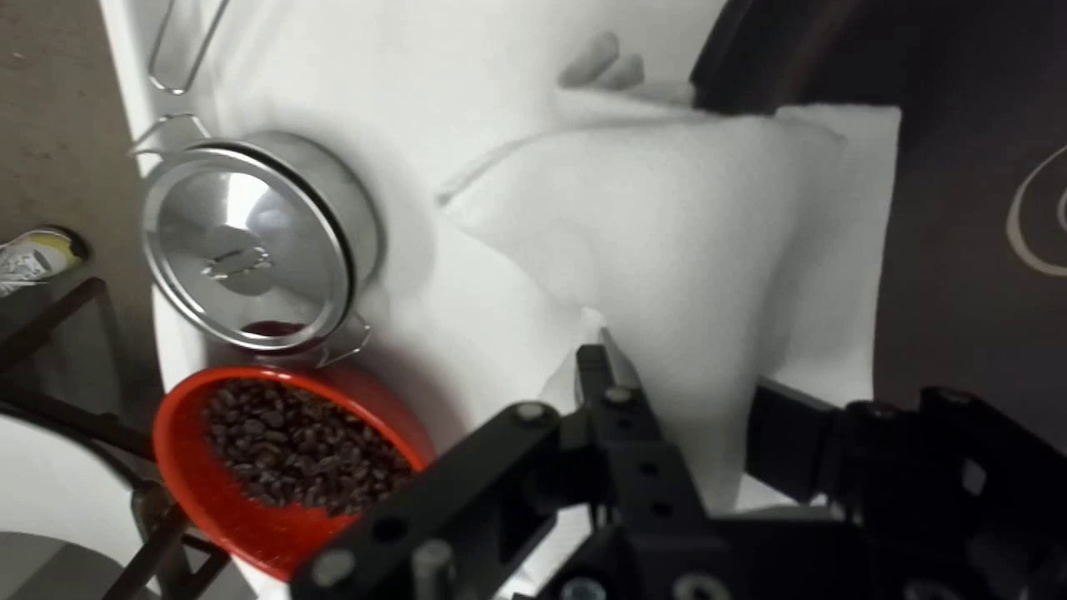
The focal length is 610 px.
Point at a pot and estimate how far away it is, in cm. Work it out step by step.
Position in the image: (261, 227)
Opposite edges: (240, 347), (264, 132)
Span in the image = √((264 − 240)² + (347 − 132)²) = 216 px
True span ≈ 10.3 cm
Depth = focal length × true span / span in the image = 610 × 10.3 / 216 = 29.1 cm
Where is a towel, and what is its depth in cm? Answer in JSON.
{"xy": [690, 222], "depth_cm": 12.8}
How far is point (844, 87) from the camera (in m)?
0.214
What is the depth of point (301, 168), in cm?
25.6
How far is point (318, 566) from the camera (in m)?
0.082
